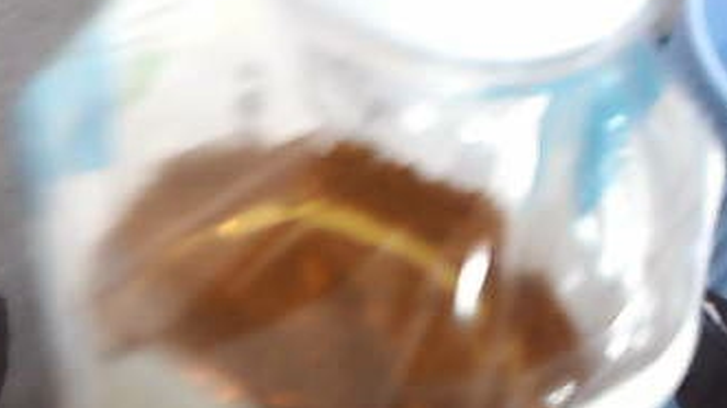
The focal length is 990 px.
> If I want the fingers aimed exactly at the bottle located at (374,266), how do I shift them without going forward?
0.2 centimetres right / 2.9 centimetres up
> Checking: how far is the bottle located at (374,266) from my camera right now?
7.9 centimetres
